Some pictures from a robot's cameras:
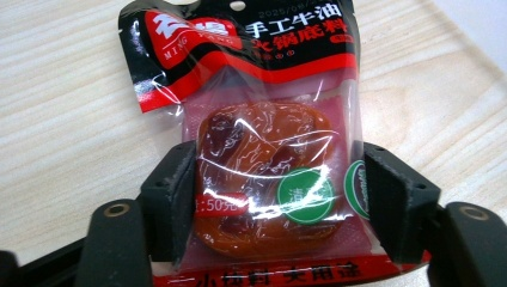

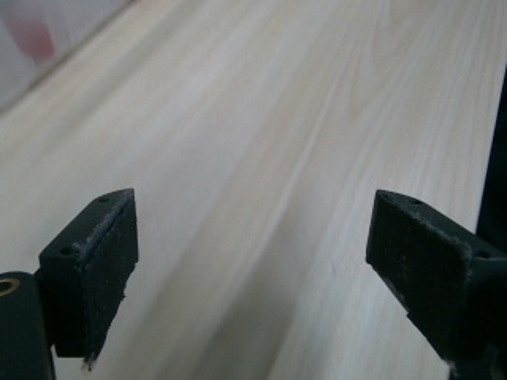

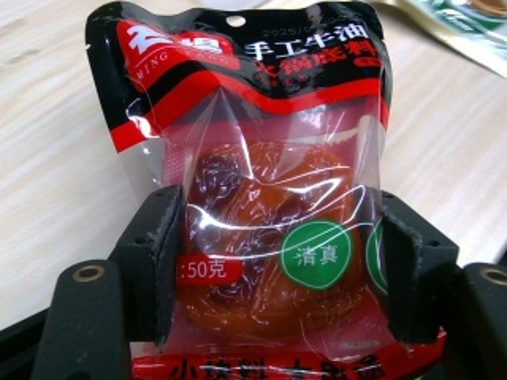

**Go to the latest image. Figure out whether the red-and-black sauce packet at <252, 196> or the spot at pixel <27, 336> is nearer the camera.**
The spot at pixel <27, 336> is nearer.

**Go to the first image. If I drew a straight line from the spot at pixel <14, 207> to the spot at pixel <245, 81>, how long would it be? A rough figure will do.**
~12 cm

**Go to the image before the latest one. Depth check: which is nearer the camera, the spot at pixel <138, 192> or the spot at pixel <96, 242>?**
The spot at pixel <96, 242> is the nearer one.

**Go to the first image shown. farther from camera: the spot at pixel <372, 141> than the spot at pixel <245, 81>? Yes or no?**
Yes

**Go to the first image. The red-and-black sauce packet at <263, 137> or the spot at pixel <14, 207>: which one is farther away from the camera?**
That's the spot at pixel <14, 207>.

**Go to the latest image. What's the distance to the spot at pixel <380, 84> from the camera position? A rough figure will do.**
Roughly 10 cm.

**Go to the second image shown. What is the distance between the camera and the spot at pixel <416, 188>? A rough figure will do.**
The depth is 16 cm.

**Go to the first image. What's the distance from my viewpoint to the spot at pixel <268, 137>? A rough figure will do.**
8 cm, roughly.

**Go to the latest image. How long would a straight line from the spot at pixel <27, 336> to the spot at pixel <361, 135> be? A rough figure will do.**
It comes to 9 cm.

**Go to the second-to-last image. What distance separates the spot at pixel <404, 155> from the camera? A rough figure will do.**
About 17 cm.

